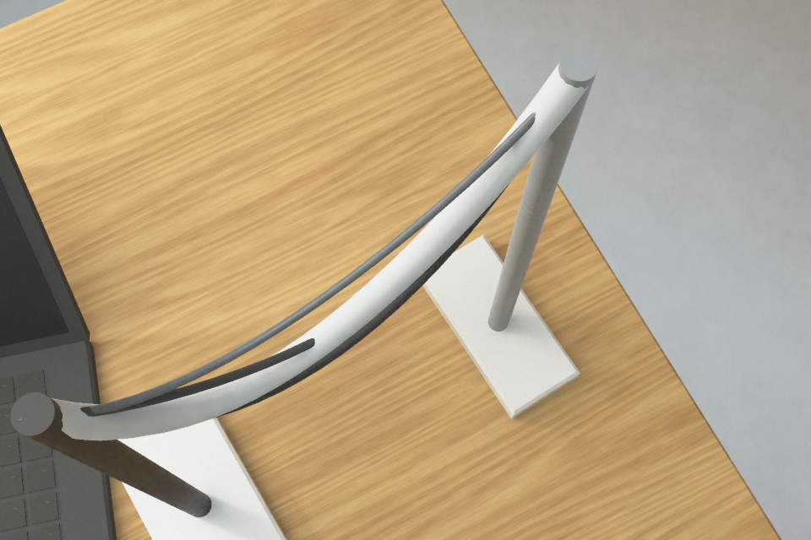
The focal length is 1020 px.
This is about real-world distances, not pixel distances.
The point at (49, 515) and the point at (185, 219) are 204 mm apart.
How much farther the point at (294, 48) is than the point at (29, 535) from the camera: 120 mm.
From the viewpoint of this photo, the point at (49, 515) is 604 mm away.
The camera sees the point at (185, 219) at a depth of 679 mm.
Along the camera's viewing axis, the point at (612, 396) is 640 mm out.
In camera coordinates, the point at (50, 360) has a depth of 636 mm.
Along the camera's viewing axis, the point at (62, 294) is 614 mm out.
